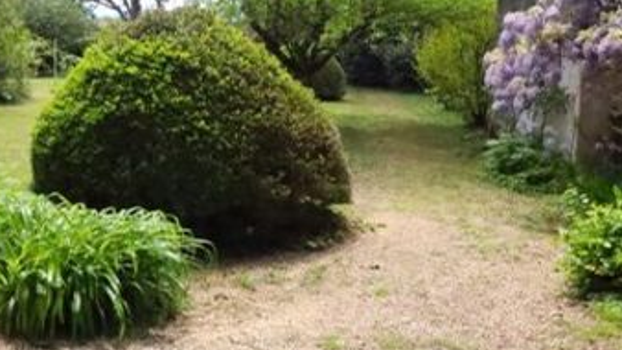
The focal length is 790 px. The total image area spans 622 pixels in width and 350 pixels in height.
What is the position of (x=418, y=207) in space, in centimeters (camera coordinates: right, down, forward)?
(95, 28, 759)

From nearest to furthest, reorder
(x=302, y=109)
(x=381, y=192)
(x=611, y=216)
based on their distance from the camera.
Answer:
1. (x=611, y=216)
2. (x=302, y=109)
3. (x=381, y=192)

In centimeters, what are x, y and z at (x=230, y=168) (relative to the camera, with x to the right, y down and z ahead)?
(-57, -5, 560)

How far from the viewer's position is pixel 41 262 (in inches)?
152

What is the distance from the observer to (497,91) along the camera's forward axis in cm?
868

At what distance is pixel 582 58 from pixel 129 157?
4.44 metres

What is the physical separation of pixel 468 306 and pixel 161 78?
2.63 meters

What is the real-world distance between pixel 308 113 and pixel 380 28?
293 inches

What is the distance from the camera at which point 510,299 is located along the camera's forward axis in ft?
16.3

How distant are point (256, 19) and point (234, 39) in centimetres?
686

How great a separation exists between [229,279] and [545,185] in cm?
461

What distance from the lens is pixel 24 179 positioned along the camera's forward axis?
290 inches

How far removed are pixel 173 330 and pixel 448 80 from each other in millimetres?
10999

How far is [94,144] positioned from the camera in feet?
18.5

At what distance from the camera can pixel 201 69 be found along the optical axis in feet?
19.2

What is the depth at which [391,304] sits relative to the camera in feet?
15.4

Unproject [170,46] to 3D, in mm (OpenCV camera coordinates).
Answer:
(-1068, -974, 5885)

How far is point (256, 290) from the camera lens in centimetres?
494

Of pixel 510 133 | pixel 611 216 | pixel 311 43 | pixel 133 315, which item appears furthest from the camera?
pixel 311 43

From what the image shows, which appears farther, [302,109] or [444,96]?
[444,96]

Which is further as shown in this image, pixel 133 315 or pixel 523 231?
pixel 523 231

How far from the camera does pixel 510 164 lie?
9.37 meters

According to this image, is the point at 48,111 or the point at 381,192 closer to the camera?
the point at 48,111
